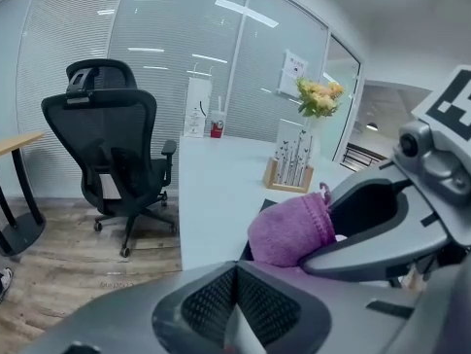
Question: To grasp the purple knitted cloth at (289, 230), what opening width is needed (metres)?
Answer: 0.042 metres

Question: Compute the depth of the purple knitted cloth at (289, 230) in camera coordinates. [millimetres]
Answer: 98 millimetres

